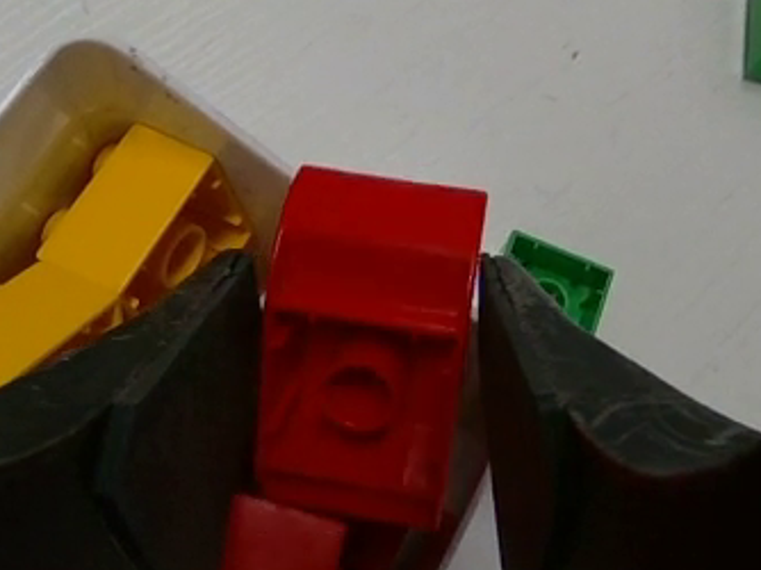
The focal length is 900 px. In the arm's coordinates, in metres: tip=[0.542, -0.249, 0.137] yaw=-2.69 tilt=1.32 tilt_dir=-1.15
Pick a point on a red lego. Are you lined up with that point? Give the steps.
Red lego: pixel (374, 263)
Spot straight below the gripper: (363, 275)
Gap right in the image ~ 0.001 m
Gap up in the image ~ -0.002 m
Image right, in the arm's axes = (cos(yaw), sin(yaw)) = (cos(-2.69), sin(-2.69)) = (-0.900, -0.436)
Image up, in the arm's axes = (-sin(yaw), cos(yaw)) = (0.436, -0.900)
Move = gap right * image right + gap up * image up = 0.001 * (-0.900, -0.436) + (-0.002) * (0.436, -0.900) = (-0.002, 0.001) m
Target = tip + move = (0.542, -0.249) + (-0.002, 0.001) = (0.540, -0.248) m
Length of the move = sqrt((-0.002)**2 + 0.001**2) = 0.002 m
Lined up (within 0.02 m)? 0.002 < 0.02, so yes
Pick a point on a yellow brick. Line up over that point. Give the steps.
Yellow brick: pixel (30, 315)
Spot straight below the gripper: (363, 275)
Gap right in the image ~ -0.054 m
Gap up in the image ~ -0.007 m
Image right, in the arm's axes = (cos(yaw), sin(yaw)) = (cos(-2.69), sin(-2.69)) = (-0.900, -0.436)
Image up, in the arm's axes = (-sin(yaw), cos(yaw)) = (0.436, -0.900)
Move = gap right * image right + gap up * image up = -0.054 * (-0.900, -0.436) + (-0.007) * (0.436, -0.900) = (0.046, 0.030) m
Target = tip + move = (0.542, -0.249) + (0.046, 0.030) = (0.588, -0.219) m
Length of the move = sqrt(0.046**2 + 0.030**2) = 0.055 m
Lined up already (within 0.02 m)? 0.055 >= 0.02, so no
